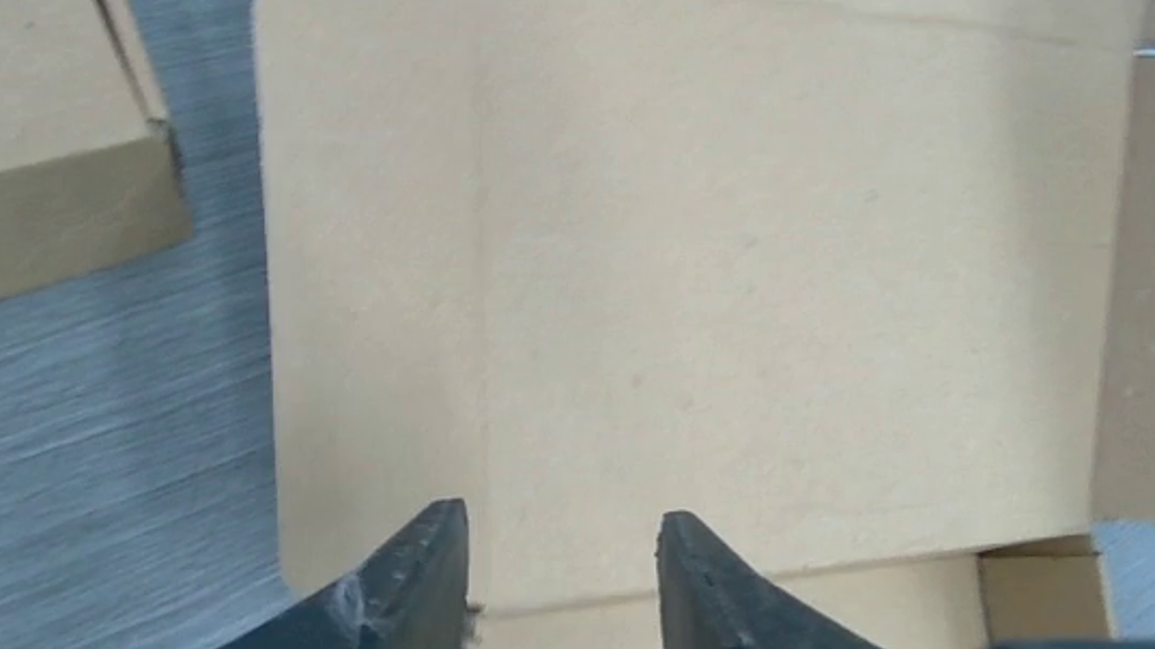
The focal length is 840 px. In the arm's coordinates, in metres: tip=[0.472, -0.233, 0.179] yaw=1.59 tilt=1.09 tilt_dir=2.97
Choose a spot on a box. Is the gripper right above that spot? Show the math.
Box: at (29, 168)
Spot straight below the gripper: (404, 538)
Gap right in the picture ≈ -0.112 m
Gap up in the picture ≈ 0.091 m
Picture right, in the arm's axes = (cos(yaw), sin(yaw)) = (cos(1.59), sin(1.59)) = (-0.019, 1.000)
Picture up, in the arm's axes = (-sin(yaw), cos(yaw)) = (-1.000, -0.019)
Move = gap right × picture right + gap up × picture up = -0.112 × (-0.019, 1.000) + 0.091 × (-1.000, -0.019) = (-0.089, -0.114) m
New position = tip + move = (0.472, -0.233) + (-0.089, -0.114) = (0.383, -0.347) m
Distance to move = √((-0.089)² + (-0.114)²) = 0.145 m
Lined up (within 0.02 m)? 0.145 ≥ 0.02, so no
